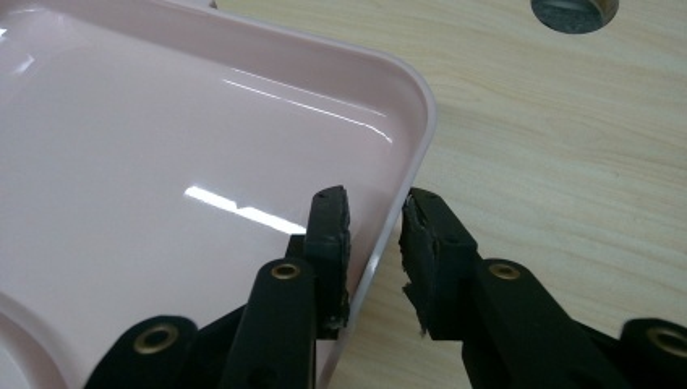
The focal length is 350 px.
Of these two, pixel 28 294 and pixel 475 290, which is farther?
pixel 28 294

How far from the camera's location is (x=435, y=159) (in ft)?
0.669

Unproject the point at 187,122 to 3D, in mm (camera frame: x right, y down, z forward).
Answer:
(-87, -40, 195)

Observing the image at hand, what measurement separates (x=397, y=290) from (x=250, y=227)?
0.275 feet

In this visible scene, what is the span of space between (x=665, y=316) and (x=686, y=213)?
0.054m

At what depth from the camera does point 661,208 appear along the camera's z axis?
0.589ft

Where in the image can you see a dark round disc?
(574, 13)

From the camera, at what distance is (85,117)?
20.6cm

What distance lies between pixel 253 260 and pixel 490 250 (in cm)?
12.2

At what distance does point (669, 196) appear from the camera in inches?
7.10

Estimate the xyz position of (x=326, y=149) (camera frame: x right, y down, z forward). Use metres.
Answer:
(-0.008, -0.022, 0.179)

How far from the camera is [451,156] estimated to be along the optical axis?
0.666 ft

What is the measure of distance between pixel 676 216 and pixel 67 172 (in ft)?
1.075

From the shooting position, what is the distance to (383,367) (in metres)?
0.178

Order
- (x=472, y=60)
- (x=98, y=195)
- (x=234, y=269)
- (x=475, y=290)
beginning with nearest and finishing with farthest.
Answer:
(x=475, y=290), (x=234, y=269), (x=98, y=195), (x=472, y=60)

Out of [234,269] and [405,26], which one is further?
[405,26]

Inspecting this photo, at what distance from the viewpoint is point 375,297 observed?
188 mm

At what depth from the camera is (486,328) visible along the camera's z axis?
0.063 metres
